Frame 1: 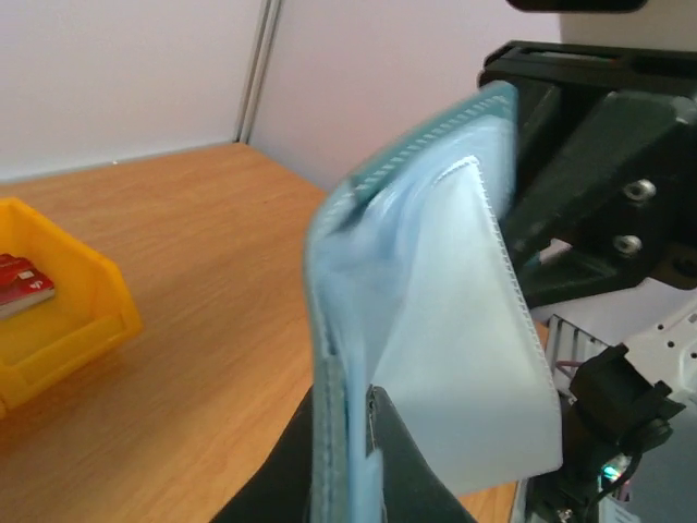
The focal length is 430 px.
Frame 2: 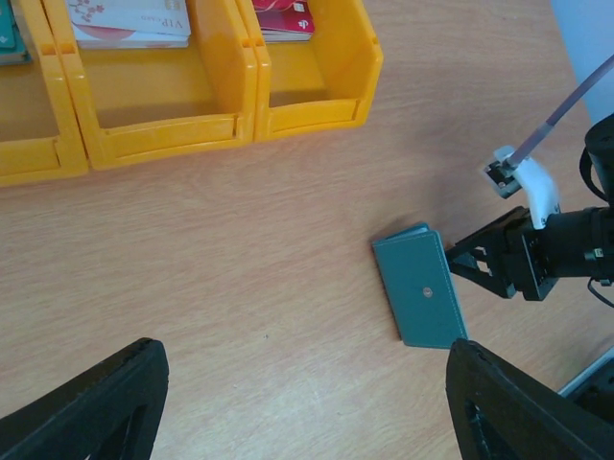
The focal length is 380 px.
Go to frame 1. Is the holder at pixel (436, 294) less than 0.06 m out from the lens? No
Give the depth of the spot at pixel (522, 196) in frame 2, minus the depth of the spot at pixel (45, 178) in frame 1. -0.079 m
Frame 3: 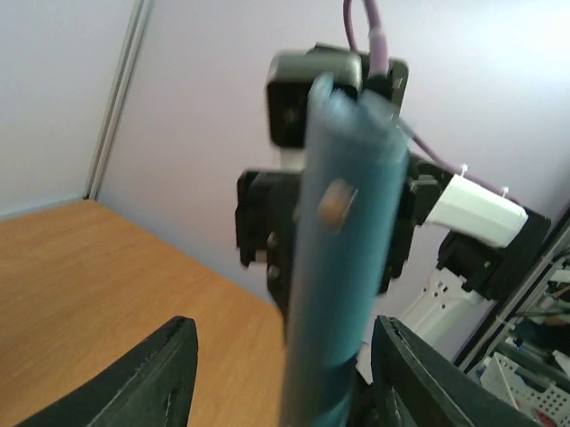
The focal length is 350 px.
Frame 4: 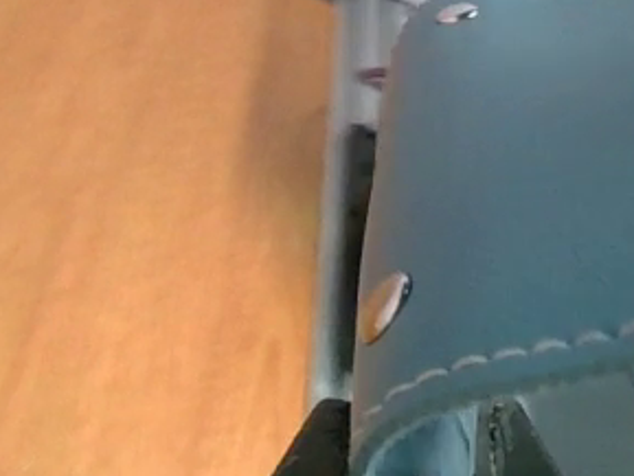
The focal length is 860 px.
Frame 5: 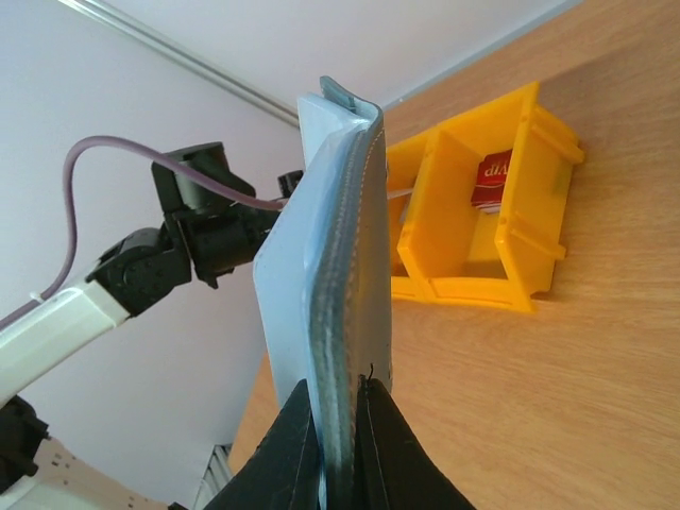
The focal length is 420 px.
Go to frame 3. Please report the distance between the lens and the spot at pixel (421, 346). Approx. 0.075 m
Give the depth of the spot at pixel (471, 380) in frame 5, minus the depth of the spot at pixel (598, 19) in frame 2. -0.225 m
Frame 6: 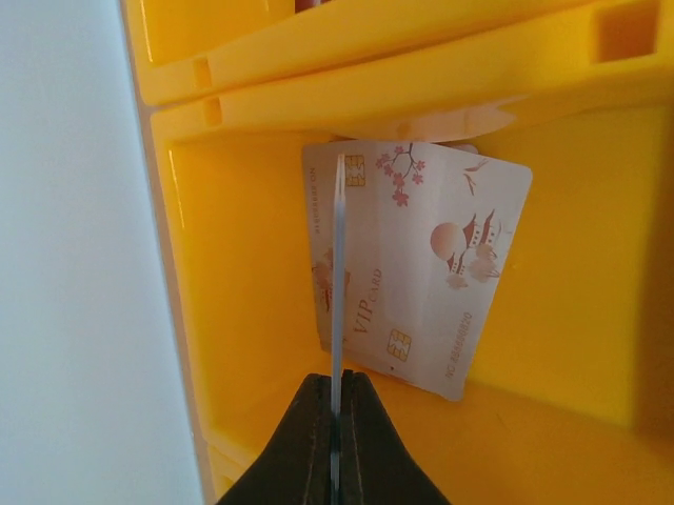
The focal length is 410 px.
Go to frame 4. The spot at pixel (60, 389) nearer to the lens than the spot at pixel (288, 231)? Yes
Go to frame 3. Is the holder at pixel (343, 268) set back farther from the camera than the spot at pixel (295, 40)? No
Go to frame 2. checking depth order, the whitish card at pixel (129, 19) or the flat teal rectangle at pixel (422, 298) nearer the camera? The whitish card
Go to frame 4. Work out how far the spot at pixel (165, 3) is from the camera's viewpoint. Approx. 0.601 m
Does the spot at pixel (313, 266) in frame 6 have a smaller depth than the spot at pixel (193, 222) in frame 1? Yes
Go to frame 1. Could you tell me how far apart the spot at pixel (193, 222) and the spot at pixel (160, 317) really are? Approx. 0.198 m
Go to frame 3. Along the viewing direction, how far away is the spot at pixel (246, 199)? Approx. 0.198 m
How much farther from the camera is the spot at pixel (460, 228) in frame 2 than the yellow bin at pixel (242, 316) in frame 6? 0.285 m
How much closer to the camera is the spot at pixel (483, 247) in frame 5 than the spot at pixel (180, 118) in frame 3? 0.417 m
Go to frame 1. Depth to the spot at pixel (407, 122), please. Approx. 0.758 m
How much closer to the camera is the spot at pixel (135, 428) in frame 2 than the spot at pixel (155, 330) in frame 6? 0.258 m
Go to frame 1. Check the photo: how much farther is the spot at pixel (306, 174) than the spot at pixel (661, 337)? Approx. 0.497 m
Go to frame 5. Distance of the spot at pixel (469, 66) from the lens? Approx. 0.570 m
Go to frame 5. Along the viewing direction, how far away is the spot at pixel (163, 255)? Approx. 0.382 m
